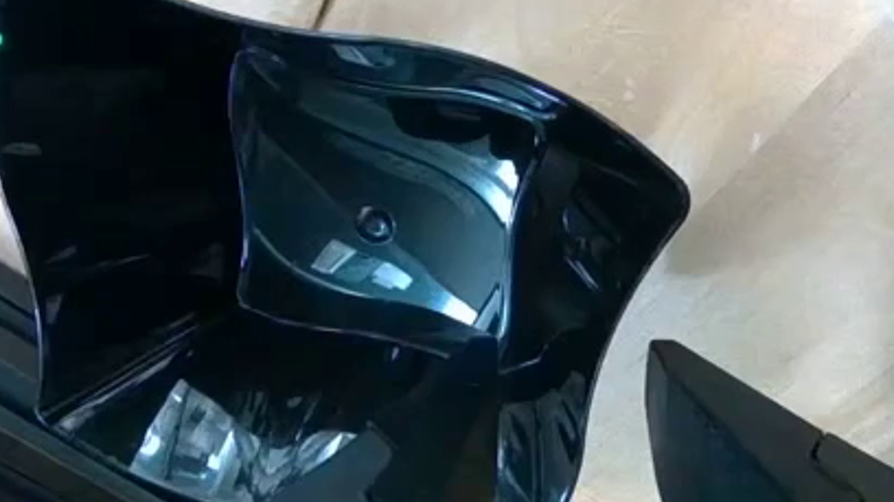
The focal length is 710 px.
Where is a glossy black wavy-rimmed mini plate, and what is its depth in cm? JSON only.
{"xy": [312, 204], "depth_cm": 12.4}
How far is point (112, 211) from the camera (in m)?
0.11
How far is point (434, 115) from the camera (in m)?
0.11
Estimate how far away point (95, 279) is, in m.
0.11
